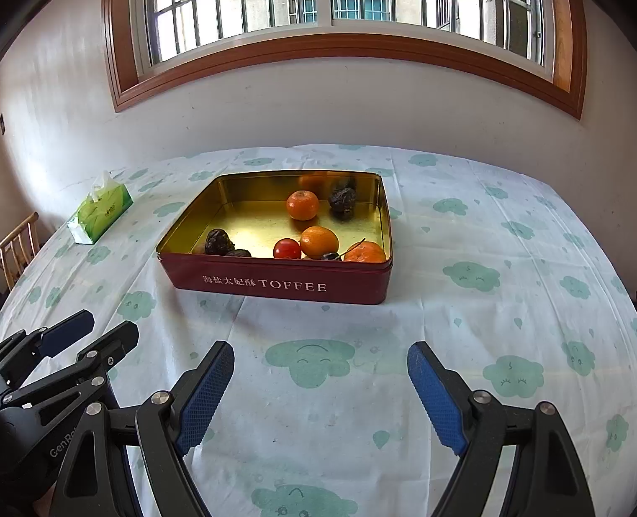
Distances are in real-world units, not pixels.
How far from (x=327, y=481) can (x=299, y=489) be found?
2.0 centimetres

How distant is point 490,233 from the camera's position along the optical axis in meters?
0.30

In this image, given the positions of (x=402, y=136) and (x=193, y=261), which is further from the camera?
(x=402, y=136)

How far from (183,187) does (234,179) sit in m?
0.17

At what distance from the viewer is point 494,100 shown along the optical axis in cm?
46.3

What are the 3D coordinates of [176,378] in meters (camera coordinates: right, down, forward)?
(-0.123, 0.101, 0.179)

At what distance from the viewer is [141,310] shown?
236 millimetres

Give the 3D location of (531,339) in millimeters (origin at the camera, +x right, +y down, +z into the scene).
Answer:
(213, 77, 182)

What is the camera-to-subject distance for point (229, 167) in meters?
0.50

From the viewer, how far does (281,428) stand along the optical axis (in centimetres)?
15.4

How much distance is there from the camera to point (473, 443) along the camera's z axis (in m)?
0.04

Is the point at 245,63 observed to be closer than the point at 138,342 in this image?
No

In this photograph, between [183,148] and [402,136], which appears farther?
[183,148]

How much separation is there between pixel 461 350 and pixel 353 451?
0.12m

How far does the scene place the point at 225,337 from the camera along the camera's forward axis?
21.1 centimetres

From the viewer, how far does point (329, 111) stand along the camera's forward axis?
1.968 ft

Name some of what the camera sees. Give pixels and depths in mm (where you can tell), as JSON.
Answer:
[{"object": "red tomato", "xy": [287, 248], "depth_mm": 257}, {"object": "orange mandarin", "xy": [302, 205], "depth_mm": 320}, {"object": "green tissue box", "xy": [99, 212]}, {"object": "red toffee tin", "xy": [280, 286], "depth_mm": 230}]

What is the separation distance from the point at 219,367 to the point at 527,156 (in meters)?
0.85
